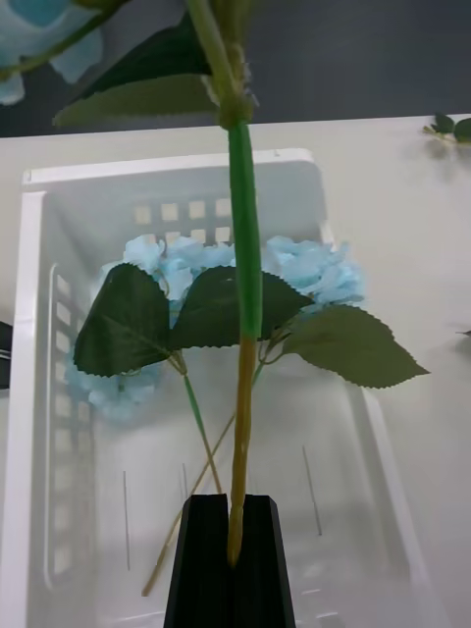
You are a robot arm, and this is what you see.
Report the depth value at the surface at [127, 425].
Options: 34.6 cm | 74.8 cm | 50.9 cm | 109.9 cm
34.6 cm
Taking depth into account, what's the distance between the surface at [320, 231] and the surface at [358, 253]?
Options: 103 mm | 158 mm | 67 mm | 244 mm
67 mm
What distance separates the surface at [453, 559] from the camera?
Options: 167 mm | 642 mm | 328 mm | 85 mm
328 mm
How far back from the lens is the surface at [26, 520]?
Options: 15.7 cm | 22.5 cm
22.5 cm
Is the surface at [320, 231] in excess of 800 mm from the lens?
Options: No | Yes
No
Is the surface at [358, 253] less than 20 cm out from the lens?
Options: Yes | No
No
